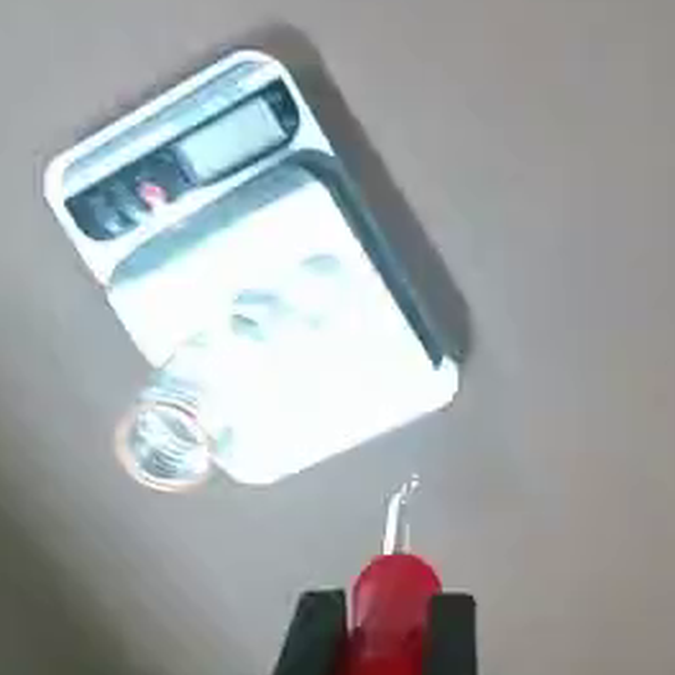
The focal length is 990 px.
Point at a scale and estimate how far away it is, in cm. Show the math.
Position in the image: (228, 236)
Opposite edges: (145, 105), (319, 462)
Apparent span = sqrt((319 - 145)**2 + (462 - 105)**2) = 397 px
Actual span ~ 20.5 cm
Distance = focal length * actual span / apparent span = 990 * 20.5 / 397 = 51.1 cm
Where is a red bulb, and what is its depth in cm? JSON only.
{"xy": [395, 589], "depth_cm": 16.1}
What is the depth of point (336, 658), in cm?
13.4
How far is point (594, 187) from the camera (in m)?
0.490
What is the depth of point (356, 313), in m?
0.493
